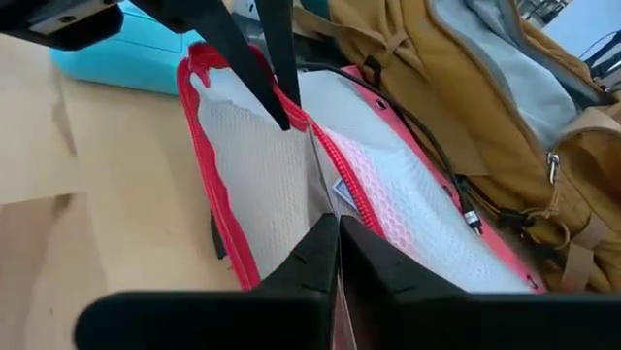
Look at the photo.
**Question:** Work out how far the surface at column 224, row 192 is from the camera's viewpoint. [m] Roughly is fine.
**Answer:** approximately 0.16 m

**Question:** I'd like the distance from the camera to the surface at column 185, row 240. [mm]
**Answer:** approximately 172 mm

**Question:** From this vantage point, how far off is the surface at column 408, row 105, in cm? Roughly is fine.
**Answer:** approximately 31 cm

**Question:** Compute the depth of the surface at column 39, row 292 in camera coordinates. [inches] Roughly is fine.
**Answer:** approximately 5 in

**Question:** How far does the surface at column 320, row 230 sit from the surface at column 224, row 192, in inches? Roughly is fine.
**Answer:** approximately 3 in

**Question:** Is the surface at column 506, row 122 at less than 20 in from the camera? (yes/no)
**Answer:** yes

